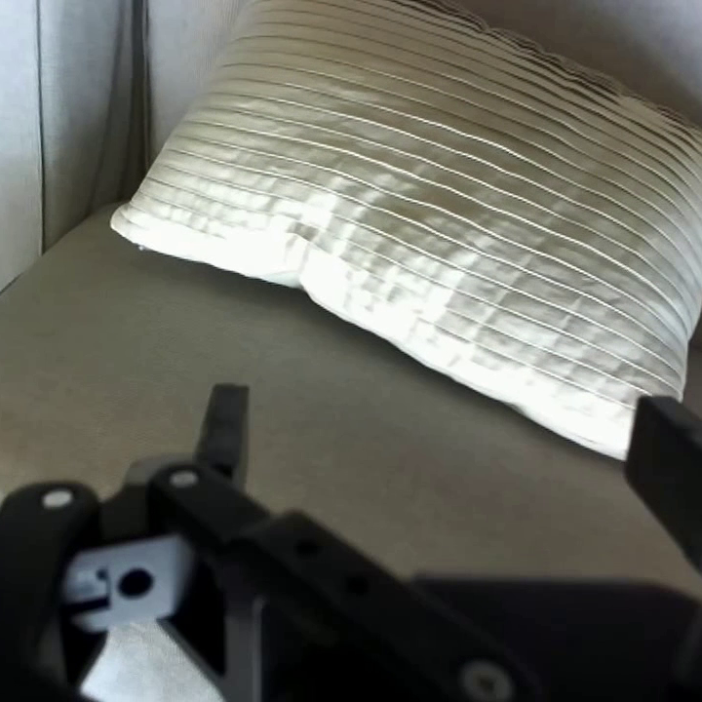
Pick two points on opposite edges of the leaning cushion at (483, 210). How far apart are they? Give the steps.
Actual size ≈ 37.3 cm
Edge pixels: (208, 86), (701, 308)
Size in pixels = √((701 - 208)² + (308 - 86)²) = 541 px
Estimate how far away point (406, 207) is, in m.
0.45
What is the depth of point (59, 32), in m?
0.59
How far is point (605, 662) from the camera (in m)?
0.08
